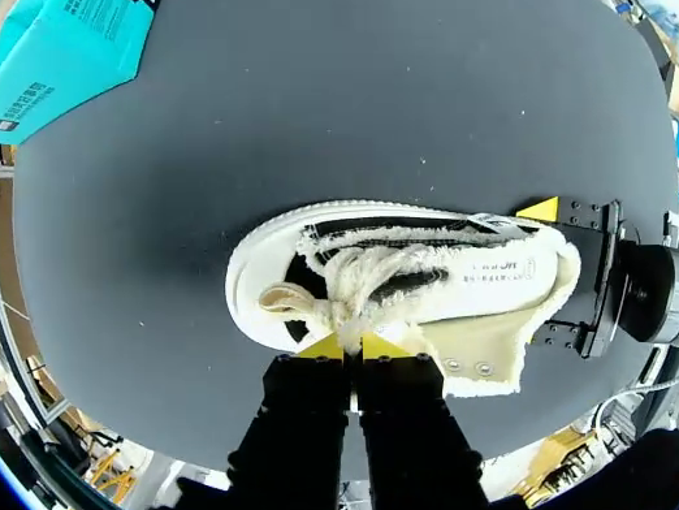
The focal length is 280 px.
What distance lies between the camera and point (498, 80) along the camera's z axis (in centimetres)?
17.0

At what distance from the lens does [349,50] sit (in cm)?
17.0

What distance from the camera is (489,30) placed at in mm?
160

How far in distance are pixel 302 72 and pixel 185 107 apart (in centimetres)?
10.3

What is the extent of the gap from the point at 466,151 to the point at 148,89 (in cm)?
28.7

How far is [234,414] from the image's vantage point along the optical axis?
232 millimetres

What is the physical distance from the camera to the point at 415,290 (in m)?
0.171

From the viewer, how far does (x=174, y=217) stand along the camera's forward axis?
0.196m

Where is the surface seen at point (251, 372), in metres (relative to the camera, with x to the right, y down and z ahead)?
(-0.078, 0.106, 0.221)

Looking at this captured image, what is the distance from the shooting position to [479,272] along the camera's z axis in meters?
0.174

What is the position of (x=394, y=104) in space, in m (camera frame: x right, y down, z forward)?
(0.040, -0.110, 0.178)

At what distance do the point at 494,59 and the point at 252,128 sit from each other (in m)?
0.216

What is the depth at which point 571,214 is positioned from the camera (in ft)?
0.515

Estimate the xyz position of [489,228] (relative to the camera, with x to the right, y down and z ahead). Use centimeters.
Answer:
(10.6, -1.7, 17.3)

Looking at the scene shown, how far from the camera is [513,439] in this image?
9.73 inches

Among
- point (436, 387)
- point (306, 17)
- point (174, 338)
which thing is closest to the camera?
point (436, 387)

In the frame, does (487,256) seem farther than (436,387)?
Yes

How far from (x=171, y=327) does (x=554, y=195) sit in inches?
14.64

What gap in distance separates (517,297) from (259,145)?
0.225 metres

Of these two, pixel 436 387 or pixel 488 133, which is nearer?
pixel 436 387

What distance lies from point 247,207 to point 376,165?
9.9cm

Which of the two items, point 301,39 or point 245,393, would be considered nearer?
point 301,39

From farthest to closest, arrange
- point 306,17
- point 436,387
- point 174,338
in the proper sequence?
1. point 174,338
2. point 306,17
3. point 436,387
